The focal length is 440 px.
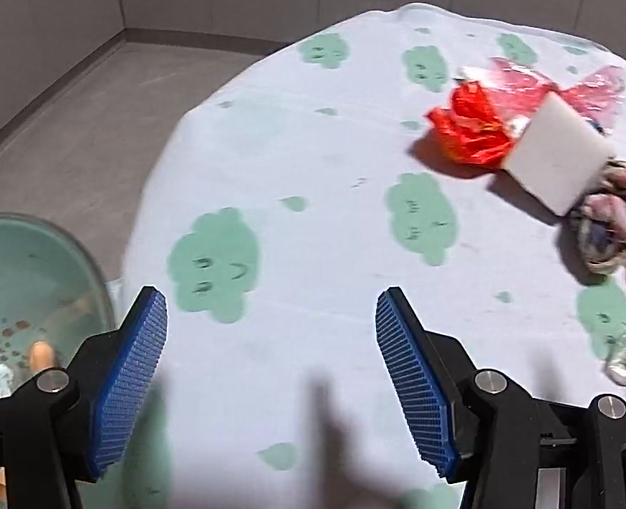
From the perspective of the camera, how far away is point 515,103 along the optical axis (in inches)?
11.21

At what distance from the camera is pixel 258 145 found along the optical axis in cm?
26.9

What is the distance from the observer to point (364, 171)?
26.5cm

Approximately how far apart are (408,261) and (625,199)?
13.0cm

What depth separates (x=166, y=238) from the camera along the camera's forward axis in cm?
21.9

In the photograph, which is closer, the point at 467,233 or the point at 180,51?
the point at 467,233

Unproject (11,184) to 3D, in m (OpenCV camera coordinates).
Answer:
(-0.862, -0.175, 1.044)

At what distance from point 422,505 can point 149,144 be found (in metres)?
1.224

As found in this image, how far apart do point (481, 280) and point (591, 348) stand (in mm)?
74

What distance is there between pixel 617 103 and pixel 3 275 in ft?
1.589

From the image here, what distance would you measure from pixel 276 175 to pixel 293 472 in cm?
16.4

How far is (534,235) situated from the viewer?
24.4cm

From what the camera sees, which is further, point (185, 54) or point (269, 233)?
point (185, 54)

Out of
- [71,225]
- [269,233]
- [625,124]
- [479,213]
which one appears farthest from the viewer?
[71,225]

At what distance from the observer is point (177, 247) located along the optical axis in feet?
0.708

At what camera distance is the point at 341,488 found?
0.151 metres

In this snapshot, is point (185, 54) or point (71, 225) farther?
point (185, 54)

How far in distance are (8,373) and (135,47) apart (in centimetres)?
160.5

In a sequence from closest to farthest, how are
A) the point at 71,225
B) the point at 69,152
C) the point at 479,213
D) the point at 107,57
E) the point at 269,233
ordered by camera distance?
the point at 269,233, the point at 479,213, the point at 71,225, the point at 69,152, the point at 107,57

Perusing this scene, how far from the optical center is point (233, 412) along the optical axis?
167 millimetres

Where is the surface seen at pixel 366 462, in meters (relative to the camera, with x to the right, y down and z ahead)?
(0.022, 0.081, 0.159)

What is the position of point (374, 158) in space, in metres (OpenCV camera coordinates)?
(0.040, -0.060, 0.273)

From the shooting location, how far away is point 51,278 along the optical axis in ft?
0.898
